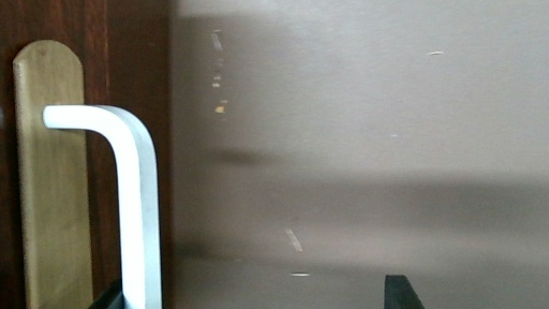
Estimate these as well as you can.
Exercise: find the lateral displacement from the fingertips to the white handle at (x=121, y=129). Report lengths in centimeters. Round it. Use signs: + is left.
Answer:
4
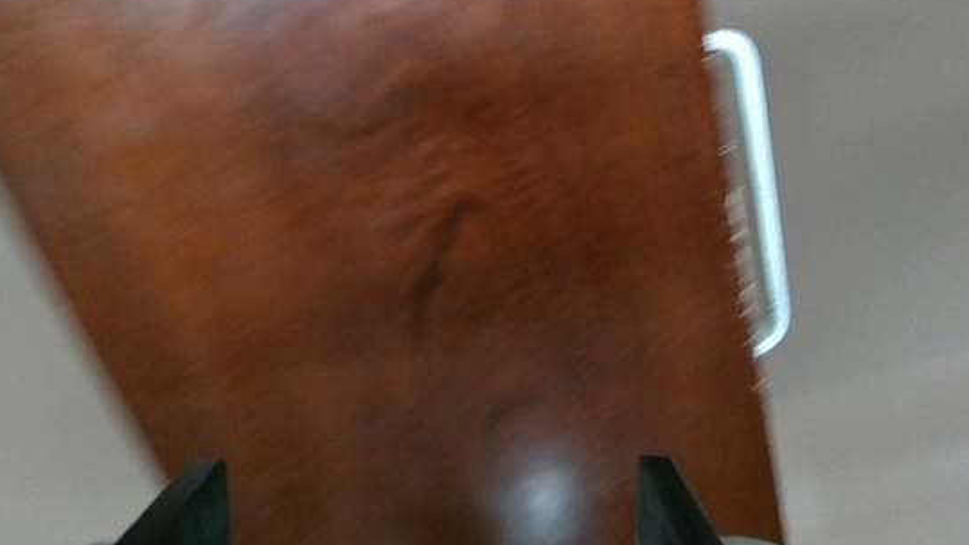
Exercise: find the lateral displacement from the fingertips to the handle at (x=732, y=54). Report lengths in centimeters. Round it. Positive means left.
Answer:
-18
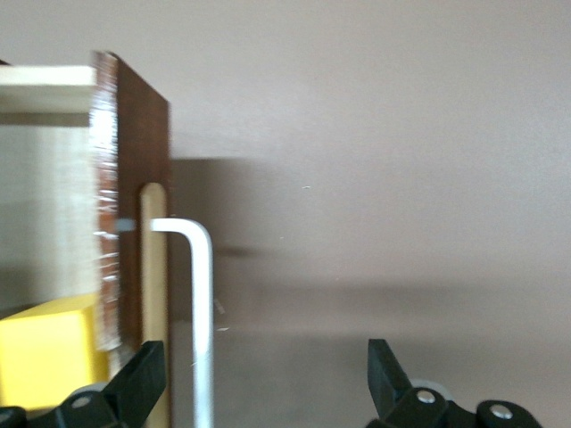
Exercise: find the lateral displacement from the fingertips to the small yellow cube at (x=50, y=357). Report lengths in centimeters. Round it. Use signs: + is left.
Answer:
11
